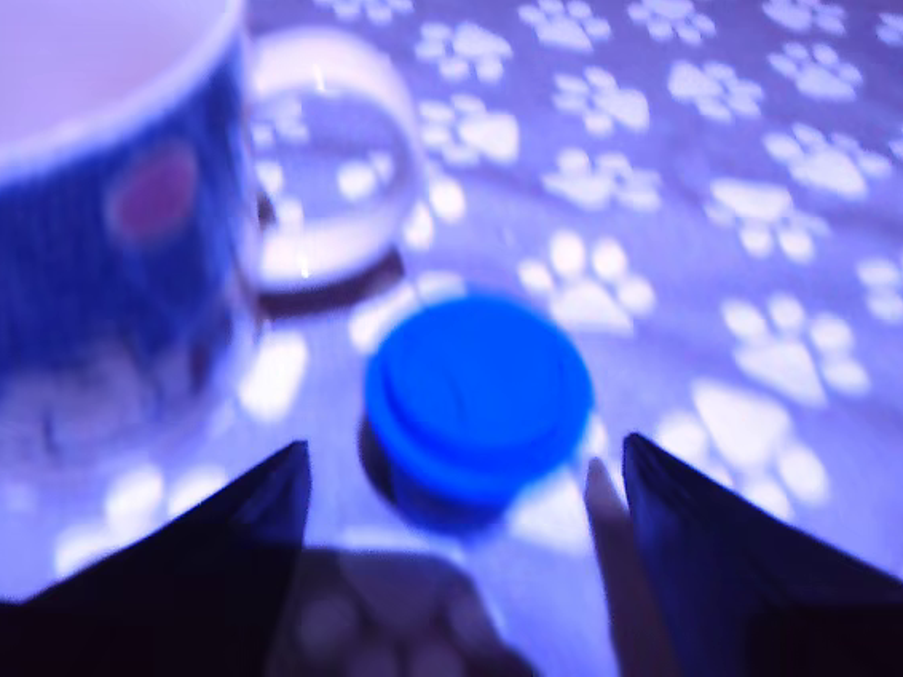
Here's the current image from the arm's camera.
[request] is the blue capsule near x=477, y=407 thinner than 0.024 m across
[reply] no
